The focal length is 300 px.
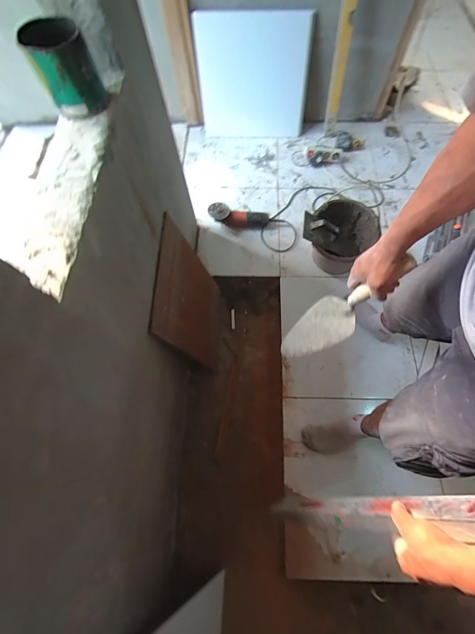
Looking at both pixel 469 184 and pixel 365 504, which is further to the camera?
pixel 365 504

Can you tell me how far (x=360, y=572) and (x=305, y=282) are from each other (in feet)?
3.211

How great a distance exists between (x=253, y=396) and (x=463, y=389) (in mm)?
778

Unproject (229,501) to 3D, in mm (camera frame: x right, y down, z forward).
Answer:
(-20, 598, 1022)

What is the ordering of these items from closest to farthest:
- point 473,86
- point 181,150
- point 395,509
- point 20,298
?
point 473,86 → point 20,298 → point 395,509 → point 181,150

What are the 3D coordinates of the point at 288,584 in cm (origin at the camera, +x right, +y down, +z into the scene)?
(15.5, 77.9, 91.8)

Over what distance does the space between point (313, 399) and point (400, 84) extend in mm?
1884

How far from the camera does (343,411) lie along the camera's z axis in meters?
1.076

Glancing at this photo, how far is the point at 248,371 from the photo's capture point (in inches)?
47.00

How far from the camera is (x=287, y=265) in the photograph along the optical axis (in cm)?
131.8

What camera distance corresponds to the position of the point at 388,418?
677 millimetres

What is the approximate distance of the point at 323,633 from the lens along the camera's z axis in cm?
88.5

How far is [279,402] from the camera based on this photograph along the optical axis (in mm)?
1135

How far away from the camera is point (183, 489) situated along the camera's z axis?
40.14 inches

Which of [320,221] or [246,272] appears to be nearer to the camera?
[320,221]

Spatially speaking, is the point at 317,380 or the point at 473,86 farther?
the point at 317,380

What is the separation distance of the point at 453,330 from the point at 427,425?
0.183 m

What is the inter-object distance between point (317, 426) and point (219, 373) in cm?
40.2

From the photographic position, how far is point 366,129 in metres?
1.634

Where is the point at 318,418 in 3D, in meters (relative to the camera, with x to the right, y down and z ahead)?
(0.288, 0.352, 1.063)

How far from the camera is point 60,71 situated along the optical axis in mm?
503

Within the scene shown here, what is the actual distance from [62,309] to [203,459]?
2.709 feet

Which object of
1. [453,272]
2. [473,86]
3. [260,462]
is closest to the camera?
[473,86]
